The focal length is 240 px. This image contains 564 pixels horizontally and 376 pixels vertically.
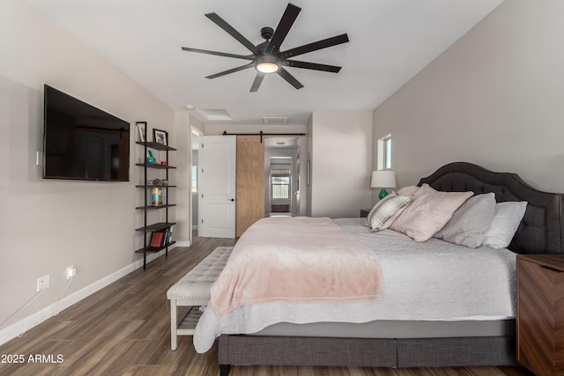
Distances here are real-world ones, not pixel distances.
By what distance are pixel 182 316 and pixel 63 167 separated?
1.61 m

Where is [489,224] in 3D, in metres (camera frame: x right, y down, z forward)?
(1.37, 0.24, 1.60)

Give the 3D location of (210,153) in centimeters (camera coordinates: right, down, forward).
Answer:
(-158, -76, 536)

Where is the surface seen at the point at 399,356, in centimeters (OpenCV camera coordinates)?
(67, 96, 139)

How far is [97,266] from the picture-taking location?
2645 mm

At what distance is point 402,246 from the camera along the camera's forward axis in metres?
1.62

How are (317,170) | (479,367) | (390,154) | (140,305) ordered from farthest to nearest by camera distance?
(317,170), (390,154), (140,305), (479,367)

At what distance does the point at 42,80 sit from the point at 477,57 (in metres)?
3.69

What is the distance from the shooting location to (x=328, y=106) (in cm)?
426

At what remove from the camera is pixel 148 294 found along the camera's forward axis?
8.29ft

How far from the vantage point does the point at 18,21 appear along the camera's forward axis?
184 cm

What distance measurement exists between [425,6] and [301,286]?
2.27 metres

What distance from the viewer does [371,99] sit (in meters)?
3.96

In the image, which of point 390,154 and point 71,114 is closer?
point 71,114

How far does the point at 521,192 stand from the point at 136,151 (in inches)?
159

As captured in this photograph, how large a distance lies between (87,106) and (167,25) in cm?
107

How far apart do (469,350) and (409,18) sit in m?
2.43

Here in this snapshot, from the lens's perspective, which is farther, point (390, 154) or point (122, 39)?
point (390, 154)

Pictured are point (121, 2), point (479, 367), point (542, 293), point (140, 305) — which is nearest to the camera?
point (542, 293)

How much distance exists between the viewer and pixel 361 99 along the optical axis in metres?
3.91

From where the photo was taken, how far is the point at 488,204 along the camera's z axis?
1653 mm

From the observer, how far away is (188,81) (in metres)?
3.26

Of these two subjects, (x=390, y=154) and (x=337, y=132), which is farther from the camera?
(x=337, y=132)
